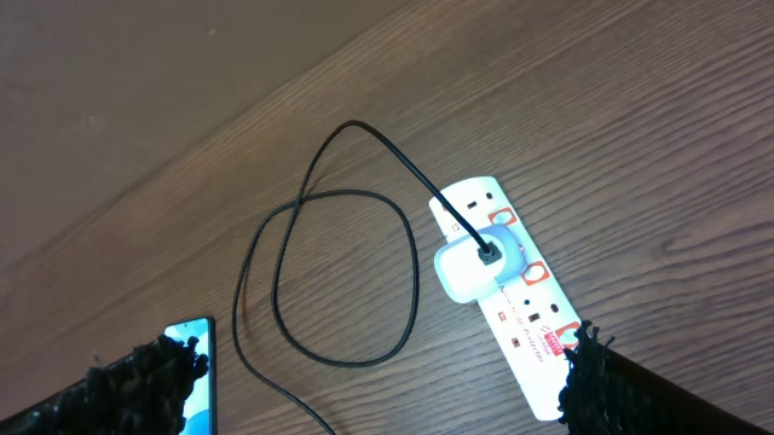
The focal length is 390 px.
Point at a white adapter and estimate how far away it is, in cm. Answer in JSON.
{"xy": [512, 284], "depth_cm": 32.4}
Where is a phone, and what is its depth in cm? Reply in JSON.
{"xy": [197, 326], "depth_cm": 46.3}
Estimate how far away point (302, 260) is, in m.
0.442
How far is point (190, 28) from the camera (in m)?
0.420
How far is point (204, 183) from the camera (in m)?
0.537
